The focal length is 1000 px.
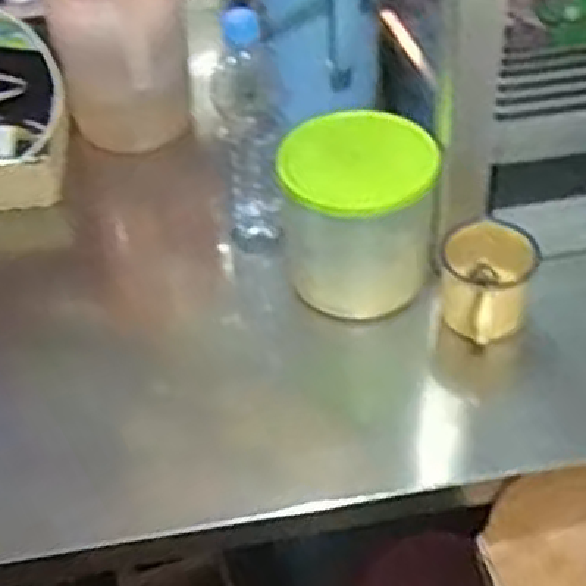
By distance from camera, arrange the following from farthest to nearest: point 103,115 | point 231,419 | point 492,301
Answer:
point 231,419
point 103,115
point 492,301

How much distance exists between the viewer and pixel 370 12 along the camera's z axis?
0.98 m

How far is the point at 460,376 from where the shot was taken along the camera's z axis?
3.111ft

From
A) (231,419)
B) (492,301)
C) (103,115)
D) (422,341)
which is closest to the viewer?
(492,301)

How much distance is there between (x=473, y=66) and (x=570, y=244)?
234 millimetres

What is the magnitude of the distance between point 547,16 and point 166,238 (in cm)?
52.2

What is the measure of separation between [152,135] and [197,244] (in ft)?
0.52

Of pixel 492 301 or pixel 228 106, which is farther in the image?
pixel 228 106

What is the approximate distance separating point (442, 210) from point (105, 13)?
42.2 cm

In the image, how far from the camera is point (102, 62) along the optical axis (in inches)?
44.00

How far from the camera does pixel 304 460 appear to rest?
51.54 inches

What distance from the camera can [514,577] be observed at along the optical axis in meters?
0.86

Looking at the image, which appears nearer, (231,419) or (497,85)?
(497,85)

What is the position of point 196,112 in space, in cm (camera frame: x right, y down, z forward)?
(-11.7, -21.7, 121.0)

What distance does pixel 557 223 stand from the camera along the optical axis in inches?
38.94

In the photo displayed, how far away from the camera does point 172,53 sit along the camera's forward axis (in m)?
1.10

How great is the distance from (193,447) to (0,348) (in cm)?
31.8

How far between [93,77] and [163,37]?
0.11 m

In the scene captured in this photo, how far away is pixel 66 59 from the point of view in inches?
44.23

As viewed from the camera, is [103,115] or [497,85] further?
[103,115]

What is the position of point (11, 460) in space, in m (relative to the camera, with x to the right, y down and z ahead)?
(-0.364, 0.216, 1.280)

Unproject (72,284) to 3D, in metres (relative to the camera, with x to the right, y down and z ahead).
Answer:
(-0.277, -0.011, 1.258)

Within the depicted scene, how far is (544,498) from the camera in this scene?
2.812 ft
